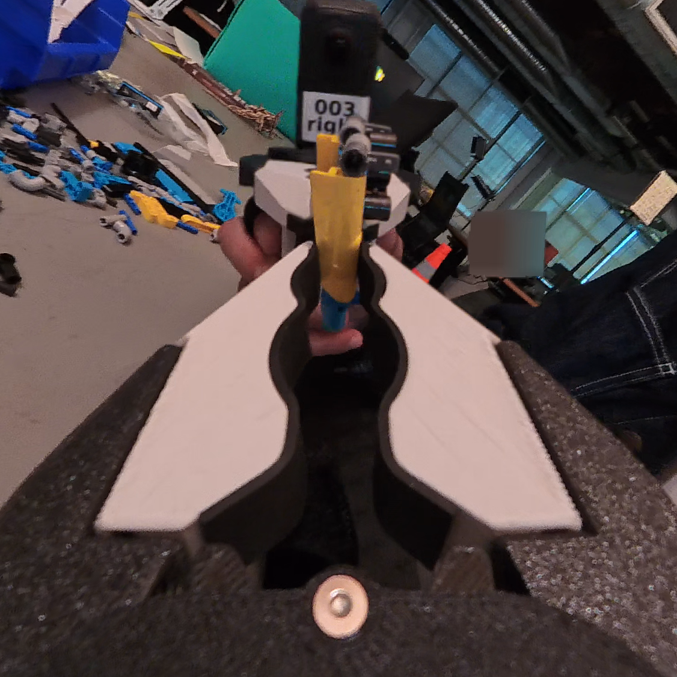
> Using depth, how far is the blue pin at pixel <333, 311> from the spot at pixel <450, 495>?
About 8.8 centimetres
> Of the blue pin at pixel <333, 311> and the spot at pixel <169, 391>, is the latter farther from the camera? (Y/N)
N
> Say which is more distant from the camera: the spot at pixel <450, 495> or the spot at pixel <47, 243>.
The spot at pixel <47, 243>
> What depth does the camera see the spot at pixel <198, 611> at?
About 5.4 centimetres
